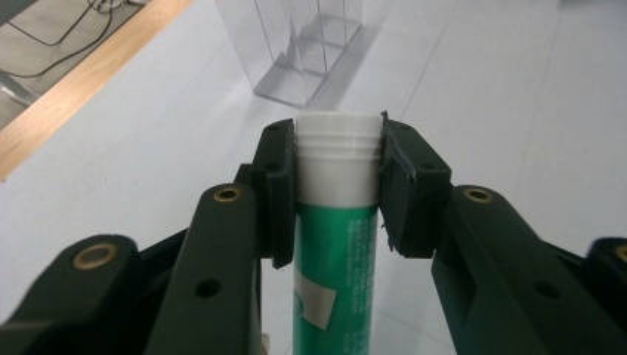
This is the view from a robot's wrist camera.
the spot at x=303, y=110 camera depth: 0.282 metres
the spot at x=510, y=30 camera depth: 0.296 metres
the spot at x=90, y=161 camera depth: 0.286 metres
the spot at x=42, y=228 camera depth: 0.255 metres
